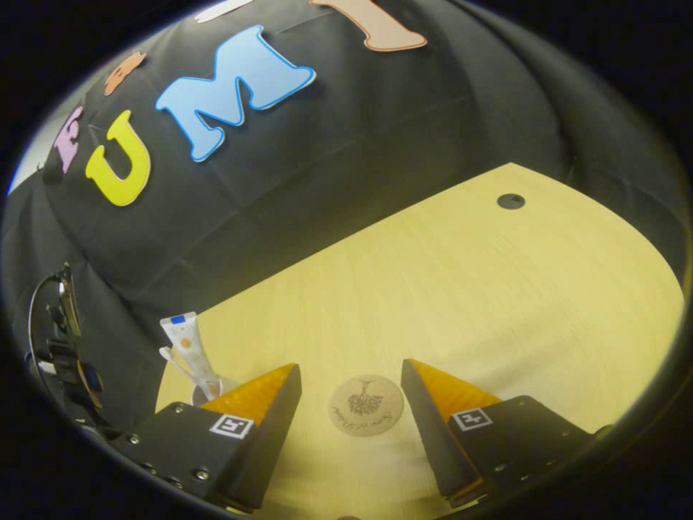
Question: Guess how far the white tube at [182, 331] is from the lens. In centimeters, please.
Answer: 21.5 centimeters

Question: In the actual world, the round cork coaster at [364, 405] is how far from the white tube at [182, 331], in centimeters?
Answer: 23.5 centimeters

